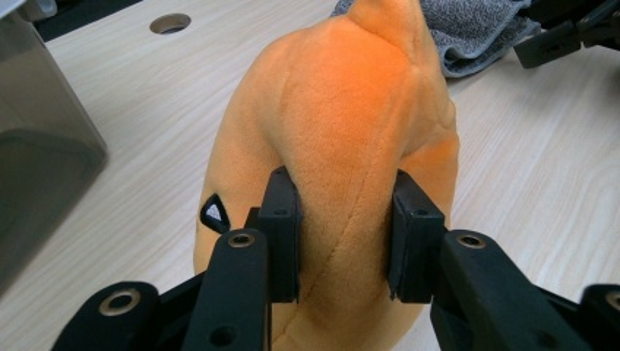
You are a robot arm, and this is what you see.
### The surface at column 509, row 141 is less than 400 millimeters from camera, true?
Yes.

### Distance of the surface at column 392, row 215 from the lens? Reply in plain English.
The depth is 87 millimeters.

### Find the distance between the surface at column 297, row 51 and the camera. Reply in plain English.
The surface at column 297, row 51 sits about 97 millimeters away.

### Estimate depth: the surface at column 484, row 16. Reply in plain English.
The surface at column 484, row 16 sits about 282 millimeters away.

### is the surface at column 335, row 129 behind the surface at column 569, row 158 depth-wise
No.

